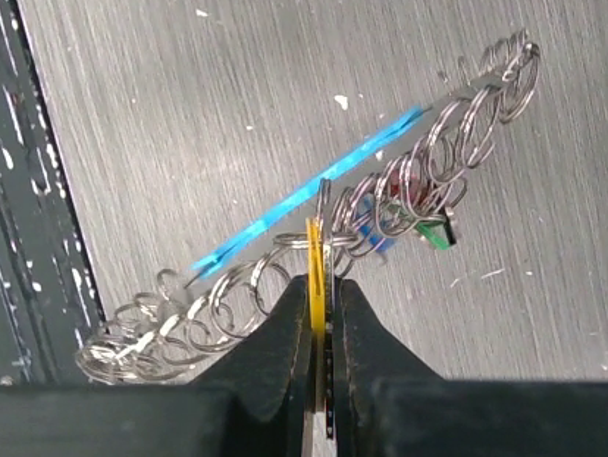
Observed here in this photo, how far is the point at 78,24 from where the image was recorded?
378mm

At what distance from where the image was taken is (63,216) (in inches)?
15.60

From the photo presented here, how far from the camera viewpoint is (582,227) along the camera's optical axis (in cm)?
37.9

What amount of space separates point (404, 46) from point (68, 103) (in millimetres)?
224

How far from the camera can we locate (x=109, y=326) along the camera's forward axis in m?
0.40

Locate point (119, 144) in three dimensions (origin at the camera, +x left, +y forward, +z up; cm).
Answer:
(12.2, 38.8, 5.6)

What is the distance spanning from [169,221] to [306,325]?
297 millimetres

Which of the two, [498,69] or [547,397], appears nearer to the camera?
[547,397]

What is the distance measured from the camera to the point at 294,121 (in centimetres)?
38.0

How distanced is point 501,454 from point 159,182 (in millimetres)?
377

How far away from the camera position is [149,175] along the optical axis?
39.0 cm

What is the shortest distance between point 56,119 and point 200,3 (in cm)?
12.2

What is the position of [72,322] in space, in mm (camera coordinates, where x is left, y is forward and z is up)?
(159, 406, -65)

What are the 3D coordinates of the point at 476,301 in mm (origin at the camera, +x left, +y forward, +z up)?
(-118, 390, -50)

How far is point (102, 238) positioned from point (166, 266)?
47mm

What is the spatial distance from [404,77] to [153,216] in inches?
7.51

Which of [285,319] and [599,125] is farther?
[599,125]

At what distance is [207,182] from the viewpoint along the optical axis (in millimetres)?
388

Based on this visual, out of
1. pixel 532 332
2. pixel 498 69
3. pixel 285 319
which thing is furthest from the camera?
pixel 532 332

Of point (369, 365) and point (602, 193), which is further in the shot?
point (602, 193)

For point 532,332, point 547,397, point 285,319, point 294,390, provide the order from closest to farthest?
1. point 547,397
2. point 294,390
3. point 285,319
4. point 532,332

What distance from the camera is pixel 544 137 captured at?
372 mm

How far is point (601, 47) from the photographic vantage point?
1.189 ft
